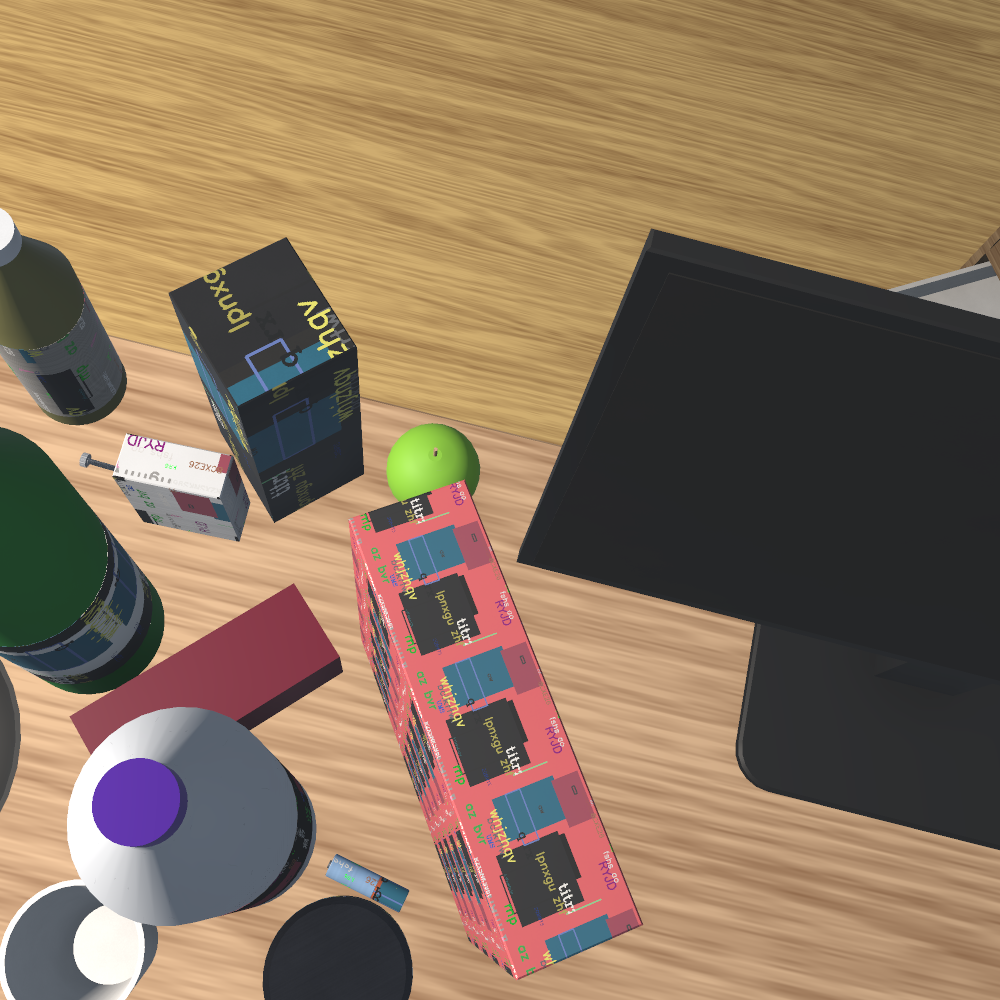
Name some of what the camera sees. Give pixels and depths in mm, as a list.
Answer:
- block (227, 671): 657 mm
- bolt (89, 461): 740 mm

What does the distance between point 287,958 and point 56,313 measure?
15.32 inches

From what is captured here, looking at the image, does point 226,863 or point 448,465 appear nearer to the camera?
point 226,863

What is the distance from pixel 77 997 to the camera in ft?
1.993

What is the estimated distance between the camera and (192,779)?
0.418m

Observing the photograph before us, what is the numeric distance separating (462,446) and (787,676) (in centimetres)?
26.4

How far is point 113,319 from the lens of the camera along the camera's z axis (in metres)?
1.806

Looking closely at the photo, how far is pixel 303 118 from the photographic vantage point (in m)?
1.963

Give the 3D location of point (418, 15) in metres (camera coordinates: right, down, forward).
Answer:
(-0.151, -0.901, 2.059)

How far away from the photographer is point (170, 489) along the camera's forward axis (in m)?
0.654

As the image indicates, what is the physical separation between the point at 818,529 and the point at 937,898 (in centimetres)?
34.9

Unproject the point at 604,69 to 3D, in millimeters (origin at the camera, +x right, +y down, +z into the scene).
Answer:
(194, -801, 2061)

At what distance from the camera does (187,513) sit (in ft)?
2.284

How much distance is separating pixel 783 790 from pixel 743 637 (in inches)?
4.05

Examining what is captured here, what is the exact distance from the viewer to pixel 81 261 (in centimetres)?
183.3

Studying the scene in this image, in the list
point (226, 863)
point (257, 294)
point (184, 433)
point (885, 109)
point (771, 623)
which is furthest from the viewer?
point (885, 109)

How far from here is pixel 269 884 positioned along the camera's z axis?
52.2 centimetres

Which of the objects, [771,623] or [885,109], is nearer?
[771,623]
